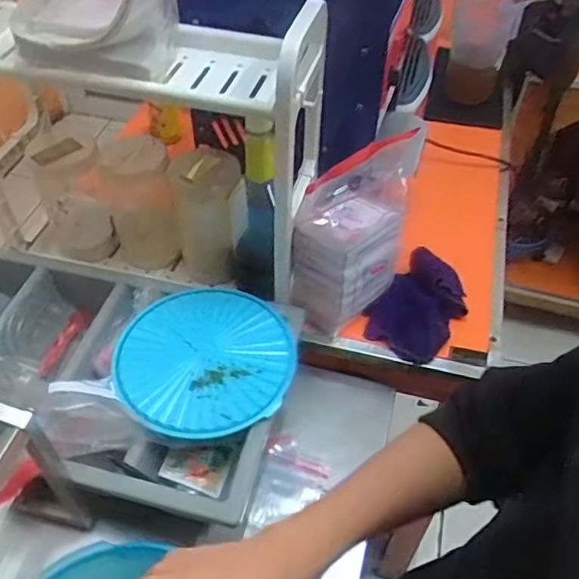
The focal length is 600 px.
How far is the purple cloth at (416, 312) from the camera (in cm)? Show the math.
Endpoints: (437, 256), (368, 340)
Physical size ≈ 14.6 cm
Size in pixels = √((437 - 368)² + (340 - 256)²) = 109 px
Depth = focal length · physical size / size in pixels = 600 · 14.6 / 109 = 80.4 cm
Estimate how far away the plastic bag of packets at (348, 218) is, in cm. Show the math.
Endpoints: (375, 141), (331, 336)
Physical size ≈ 24.8 cm
Size in pixels = √((375 - 331)² + (336 - 141)²) = 200 px
Depth = focal length · physical size / size in pixels = 600 · 24.8 / 200 = 74.4 cm
